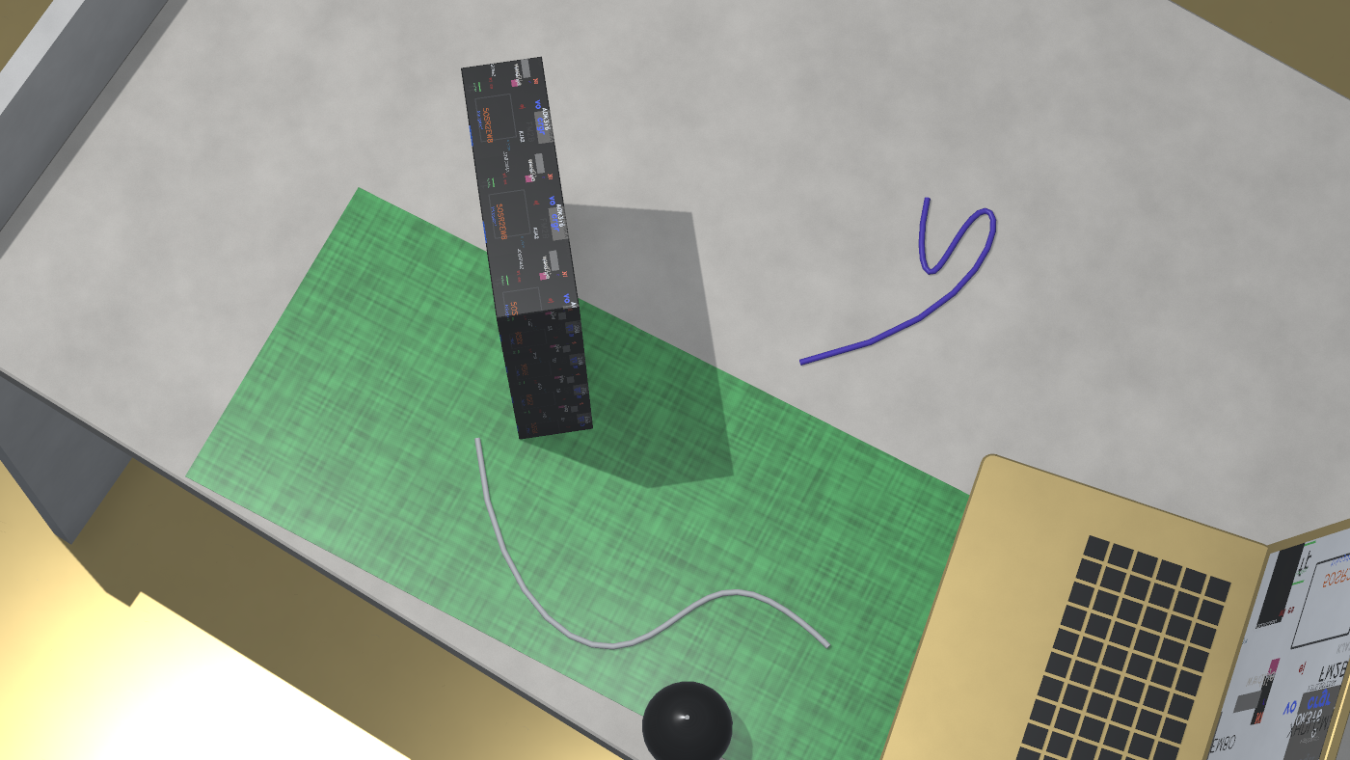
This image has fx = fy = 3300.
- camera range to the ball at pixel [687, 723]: 2.38 m
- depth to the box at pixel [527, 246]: 2.26 m
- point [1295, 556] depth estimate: 2.42 m
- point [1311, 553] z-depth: 2.39 m
